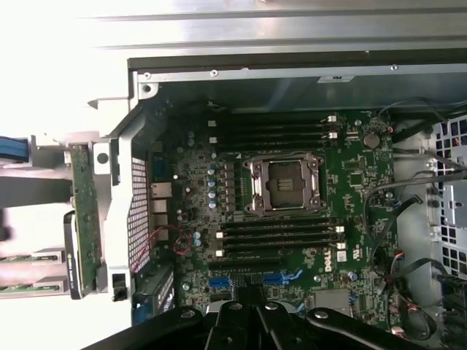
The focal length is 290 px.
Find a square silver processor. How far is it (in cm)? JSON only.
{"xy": [284, 180], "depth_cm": 36.1}
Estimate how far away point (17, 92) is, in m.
0.38
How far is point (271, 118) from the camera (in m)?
0.36
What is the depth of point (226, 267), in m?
0.35
